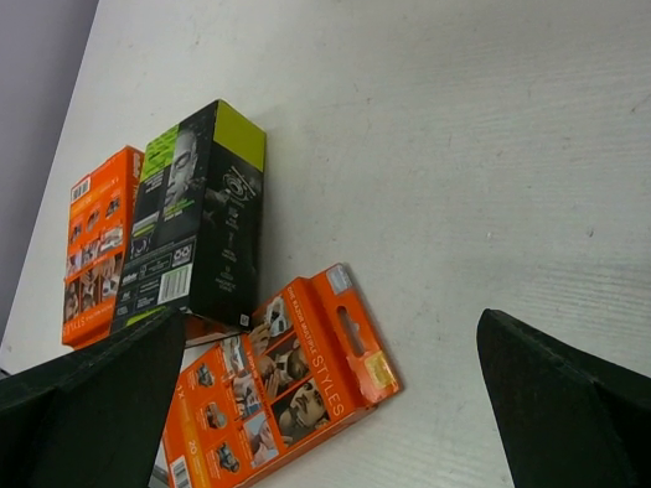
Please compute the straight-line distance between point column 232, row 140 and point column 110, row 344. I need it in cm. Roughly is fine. Around 30 cm, point to point.
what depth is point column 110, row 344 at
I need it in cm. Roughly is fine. About 11 cm.
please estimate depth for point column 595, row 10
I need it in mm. Its depth is about 277 mm.
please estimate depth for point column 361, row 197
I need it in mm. 348 mm.
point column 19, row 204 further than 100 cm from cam Nope
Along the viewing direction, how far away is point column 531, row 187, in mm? Roughly 275 mm from the viewpoint.
